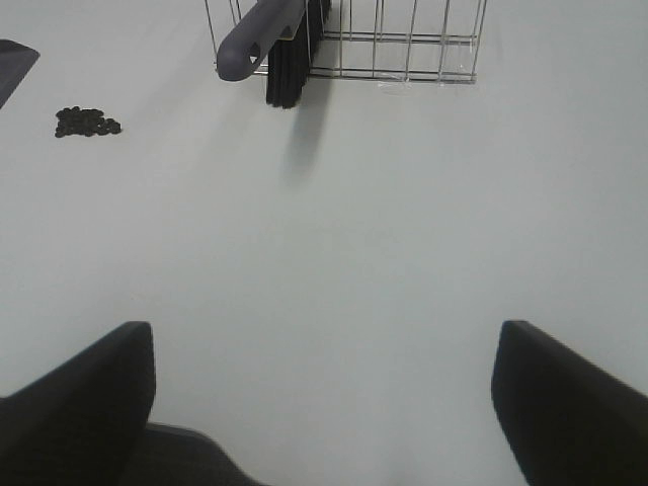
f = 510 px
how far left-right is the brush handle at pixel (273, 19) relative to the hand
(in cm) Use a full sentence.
Relative to the jaws, the side-to-side position of the brush handle at pixel (273, 19) is 3.6 centimetres left.
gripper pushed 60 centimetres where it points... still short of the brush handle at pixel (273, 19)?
no
